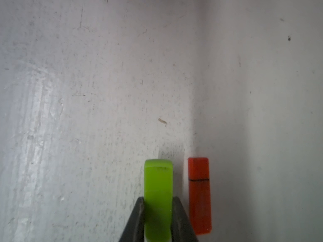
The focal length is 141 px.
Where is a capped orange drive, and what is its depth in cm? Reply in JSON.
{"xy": [199, 195], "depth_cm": 11.4}
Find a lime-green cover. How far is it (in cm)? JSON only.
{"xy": [159, 195], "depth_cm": 8.9}
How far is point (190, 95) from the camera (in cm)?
13.2
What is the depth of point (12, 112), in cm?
9.8
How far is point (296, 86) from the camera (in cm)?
16.7
